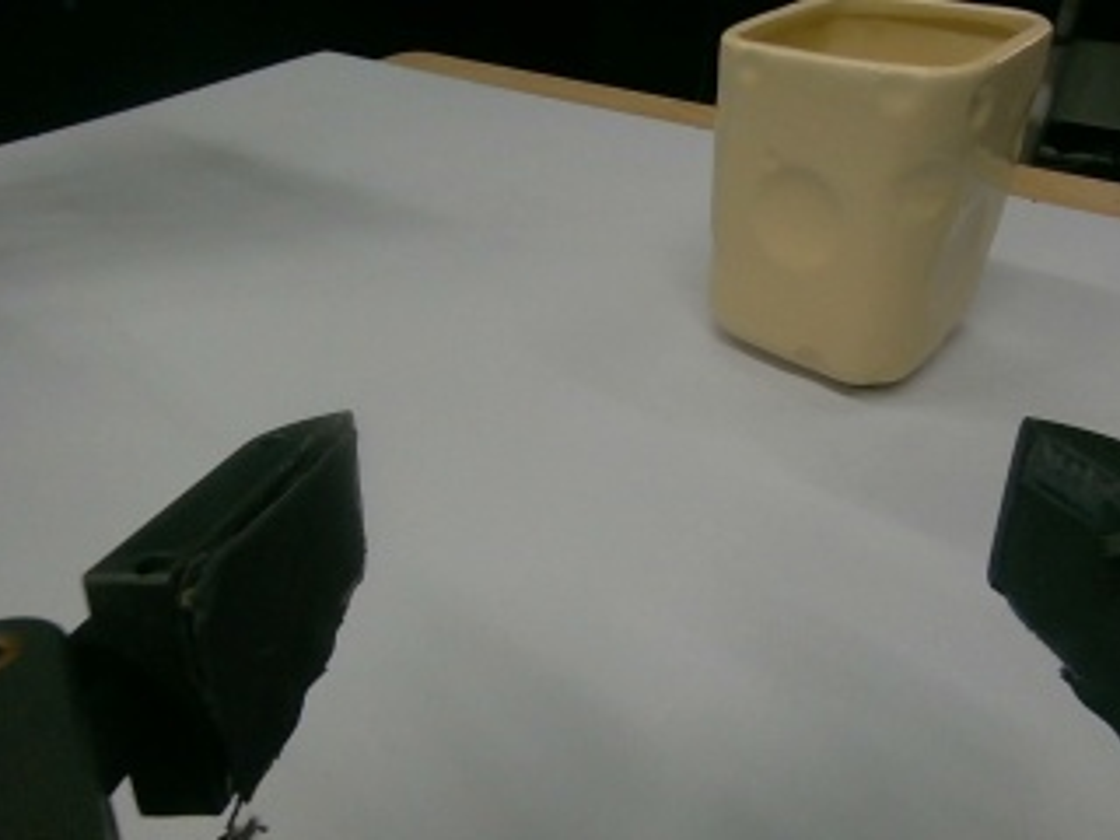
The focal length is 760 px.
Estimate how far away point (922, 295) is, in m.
0.241
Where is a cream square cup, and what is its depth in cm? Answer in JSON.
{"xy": [866, 187], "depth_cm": 22.0}
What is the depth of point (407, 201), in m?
0.418
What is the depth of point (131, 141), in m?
0.516
